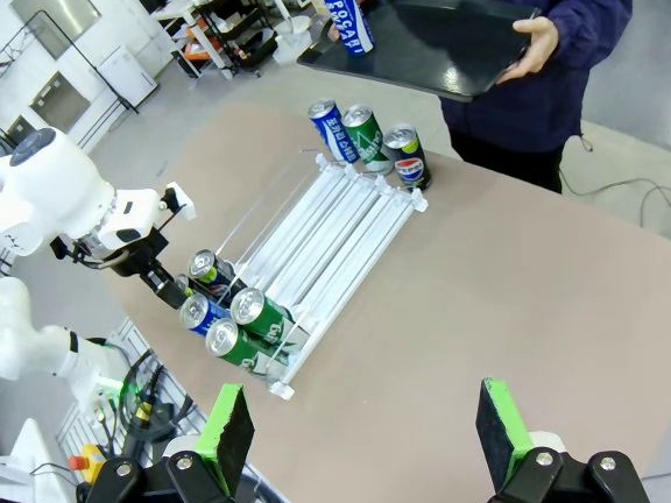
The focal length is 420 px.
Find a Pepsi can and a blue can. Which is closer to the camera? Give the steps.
Pepsi can: at (402, 144), depth ≈ 60.9 cm
Blue can: at (324, 113), depth ≈ 68.1 cm
Depths: 60.9 < 68.1
Answer: Pepsi can
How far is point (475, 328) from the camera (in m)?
0.553
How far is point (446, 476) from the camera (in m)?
0.470
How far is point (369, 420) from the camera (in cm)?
53.8
